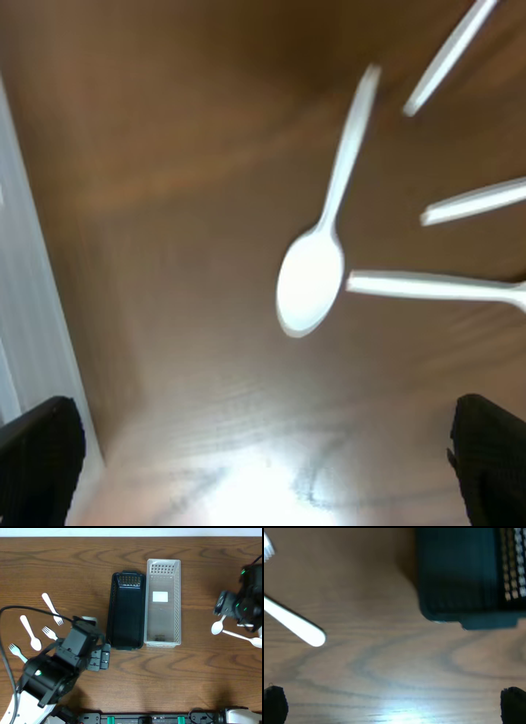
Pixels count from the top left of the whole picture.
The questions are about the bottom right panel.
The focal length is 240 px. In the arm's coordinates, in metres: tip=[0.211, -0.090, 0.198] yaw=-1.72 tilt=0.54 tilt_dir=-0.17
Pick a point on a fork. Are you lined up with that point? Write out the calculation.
Fork: pixel (269, 605)
Spot straight below the gripper: (388, 656)
Error right in the picture ~ -0.159 m
Error up in the picture ~ 0.066 m
Picture right, in the arm's axes = (cos(yaw), sin(yaw)) = (cos(-1.72), sin(-1.72)) = (-0.149, -0.989)
Picture up, in the arm's axes = (-sin(yaw), cos(yaw)) = (0.989, -0.149)
Move = error right * picture right + error up * picture up = -0.159 * (-0.149, -0.989) + 0.066 * (0.989, -0.149) = (0.089, 0.147) m
Target = tip + move = (0.211, -0.090) + (0.089, 0.147) = (0.300, 0.057) m
Length of the move = sqrt(0.089**2 + 0.147**2) = 0.172 m
Lined up (within 0.02 m)? 0.172 >= 0.02, so no
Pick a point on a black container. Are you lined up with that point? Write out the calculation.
Black container: pixel (483, 559)
Spot straight below the gripper: (388, 656)
Error right in the picture ~ 0.123 m
Error up in the picture ~ 0.129 m
Picture right, in the arm's axes = (cos(yaw), sin(yaw)) = (cos(-1.72), sin(-1.72)) = (-0.149, -0.989)
Picture up, in the arm's axes = (-sin(yaw), cos(yaw)) = (0.989, -0.149)
Move = error right * picture right + error up * picture up = 0.123 * (-0.149, -0.989) + 0.129 * (0.989, -0.149) = (0.109, -0.141) m
Target = tip + move = (0.211, -0.090) + (0.109, -0.141) = (0.320, -0.231) m
Length of the move = sqrt(0.109**2 + (-0.141)**2) = 0.178 m
Lined up (within 0.02 m)? 0.178 >= 0.02, so no
